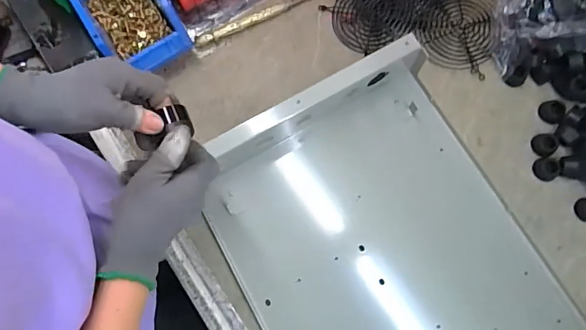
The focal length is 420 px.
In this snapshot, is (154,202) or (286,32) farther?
(286,32)

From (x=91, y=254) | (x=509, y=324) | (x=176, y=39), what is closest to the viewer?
(x=91, y=254)

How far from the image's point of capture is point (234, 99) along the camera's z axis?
58.4 centimetres

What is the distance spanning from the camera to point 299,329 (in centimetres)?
49.8

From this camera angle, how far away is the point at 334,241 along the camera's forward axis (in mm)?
522

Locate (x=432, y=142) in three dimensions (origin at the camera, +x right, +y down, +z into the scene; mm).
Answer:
(179, -29, 542)

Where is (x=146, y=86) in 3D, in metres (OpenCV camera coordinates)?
(-0.138, -0.073, 0.398)

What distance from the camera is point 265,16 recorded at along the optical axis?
609mm

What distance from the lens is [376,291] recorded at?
506 mm

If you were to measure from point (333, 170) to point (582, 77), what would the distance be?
1.145 feet

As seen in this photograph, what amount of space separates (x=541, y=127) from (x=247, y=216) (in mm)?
406

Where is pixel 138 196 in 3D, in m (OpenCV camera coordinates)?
(-0.131, 0.026, 0.359)

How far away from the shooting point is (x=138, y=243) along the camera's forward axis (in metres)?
0.357

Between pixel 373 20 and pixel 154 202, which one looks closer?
pixel 154 202

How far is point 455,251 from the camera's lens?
514 mm

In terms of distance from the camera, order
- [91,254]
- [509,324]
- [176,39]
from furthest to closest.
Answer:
[176,39] → [509,324] → [91,254]

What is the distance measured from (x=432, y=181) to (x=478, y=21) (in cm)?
25.0

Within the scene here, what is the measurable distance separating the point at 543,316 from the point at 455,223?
0.140m

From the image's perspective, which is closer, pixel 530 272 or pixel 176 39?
pixel 530 272

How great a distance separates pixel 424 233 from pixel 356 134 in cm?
14.9

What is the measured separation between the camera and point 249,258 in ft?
1.701

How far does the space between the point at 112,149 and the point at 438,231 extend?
44.5 centimetres

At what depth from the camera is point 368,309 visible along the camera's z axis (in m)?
0.500
